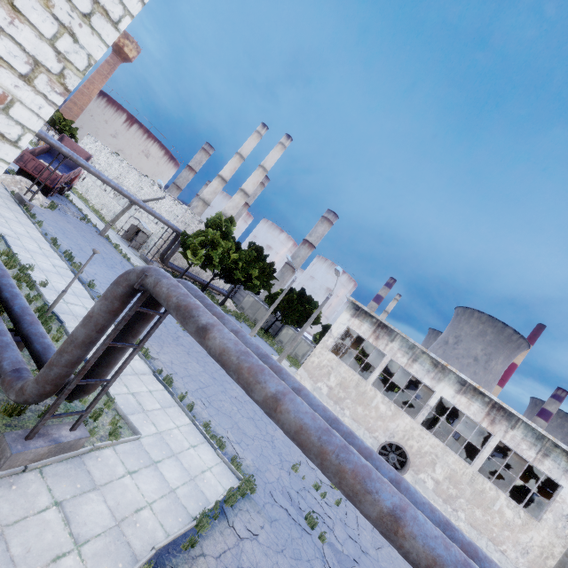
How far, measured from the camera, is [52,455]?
679 cm

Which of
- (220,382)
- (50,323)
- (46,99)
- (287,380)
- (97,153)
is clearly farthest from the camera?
(97,153)

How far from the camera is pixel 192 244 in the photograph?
2909cm

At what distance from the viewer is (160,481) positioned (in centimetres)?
845

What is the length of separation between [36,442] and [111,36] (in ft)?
26.2

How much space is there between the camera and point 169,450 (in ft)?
32.2

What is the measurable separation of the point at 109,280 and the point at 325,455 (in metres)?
20.5

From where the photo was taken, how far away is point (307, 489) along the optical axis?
13703mm

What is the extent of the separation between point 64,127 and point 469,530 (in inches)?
3938

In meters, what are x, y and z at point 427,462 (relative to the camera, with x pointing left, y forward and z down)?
(-9.87, 19.56, 12.32)

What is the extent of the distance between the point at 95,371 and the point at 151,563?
14.9 feet

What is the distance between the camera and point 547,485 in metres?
30.7

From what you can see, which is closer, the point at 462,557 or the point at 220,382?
the point at 462,557

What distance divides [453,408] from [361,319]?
19.5m

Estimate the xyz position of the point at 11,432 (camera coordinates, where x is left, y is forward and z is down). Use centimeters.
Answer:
(594, 620, 324)

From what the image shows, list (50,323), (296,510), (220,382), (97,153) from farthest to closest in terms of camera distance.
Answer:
(97,153), (220,382), (296,510), (50,323)

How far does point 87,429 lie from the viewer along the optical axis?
8.29 metres

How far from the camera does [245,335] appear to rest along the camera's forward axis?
6410 millimetres

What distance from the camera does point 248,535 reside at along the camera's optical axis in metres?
8.95

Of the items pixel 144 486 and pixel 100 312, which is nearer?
pixel 100 312

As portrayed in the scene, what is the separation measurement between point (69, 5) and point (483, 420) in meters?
25.9

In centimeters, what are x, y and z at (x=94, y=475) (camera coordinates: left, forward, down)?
(486, 729, 491)

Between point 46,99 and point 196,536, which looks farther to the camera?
point 196,536
